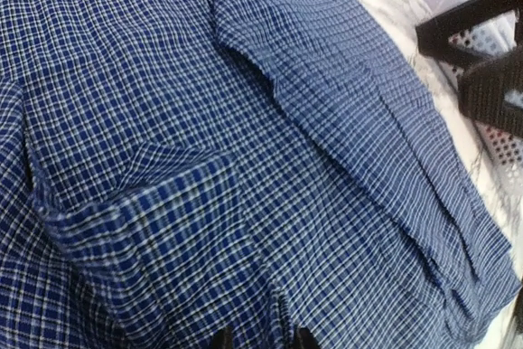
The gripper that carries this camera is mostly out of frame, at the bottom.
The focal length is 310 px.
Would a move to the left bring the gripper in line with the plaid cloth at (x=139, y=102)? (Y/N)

Y

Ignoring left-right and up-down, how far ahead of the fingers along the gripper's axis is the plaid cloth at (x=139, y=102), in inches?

3.6 inches

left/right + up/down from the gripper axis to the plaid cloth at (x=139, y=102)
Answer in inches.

2.6 inches to the left and 2.5 inches up

